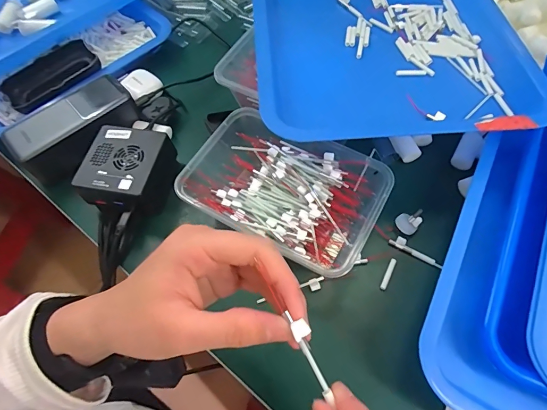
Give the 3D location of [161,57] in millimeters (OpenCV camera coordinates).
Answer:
(-152, -201, 489)

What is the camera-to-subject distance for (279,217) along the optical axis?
327 mm

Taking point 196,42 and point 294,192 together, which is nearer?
point 294,192

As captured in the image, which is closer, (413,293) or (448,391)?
(448,391)

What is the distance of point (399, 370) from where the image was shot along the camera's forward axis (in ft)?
0.971

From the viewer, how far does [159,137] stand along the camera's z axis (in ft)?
1.195

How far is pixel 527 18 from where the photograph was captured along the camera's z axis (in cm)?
39.7

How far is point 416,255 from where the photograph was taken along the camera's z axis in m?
0.338

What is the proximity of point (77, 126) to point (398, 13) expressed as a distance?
38.0cm

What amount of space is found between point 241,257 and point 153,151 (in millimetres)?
212

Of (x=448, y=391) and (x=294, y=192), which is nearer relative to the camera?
(x=448, y=391)

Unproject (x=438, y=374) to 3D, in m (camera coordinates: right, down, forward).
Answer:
(0.115, 0.117, 0.252)

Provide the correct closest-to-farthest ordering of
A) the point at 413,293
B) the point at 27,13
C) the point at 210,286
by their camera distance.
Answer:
the point at 210,286 → the point at 413,293 → the point at 27,13

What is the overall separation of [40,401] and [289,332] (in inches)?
6.85

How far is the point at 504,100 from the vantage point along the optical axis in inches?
13.50

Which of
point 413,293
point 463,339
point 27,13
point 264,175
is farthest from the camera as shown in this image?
point 27,13

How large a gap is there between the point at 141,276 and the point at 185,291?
0.026 meters

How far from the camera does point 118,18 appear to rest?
0.506 m

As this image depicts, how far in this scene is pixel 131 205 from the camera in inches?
14.21

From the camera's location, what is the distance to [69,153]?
15.87 inches

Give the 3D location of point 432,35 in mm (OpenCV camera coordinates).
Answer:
(177, -188, 390)

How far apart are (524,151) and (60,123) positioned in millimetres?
453

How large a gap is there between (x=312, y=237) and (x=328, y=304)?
6.6 cm
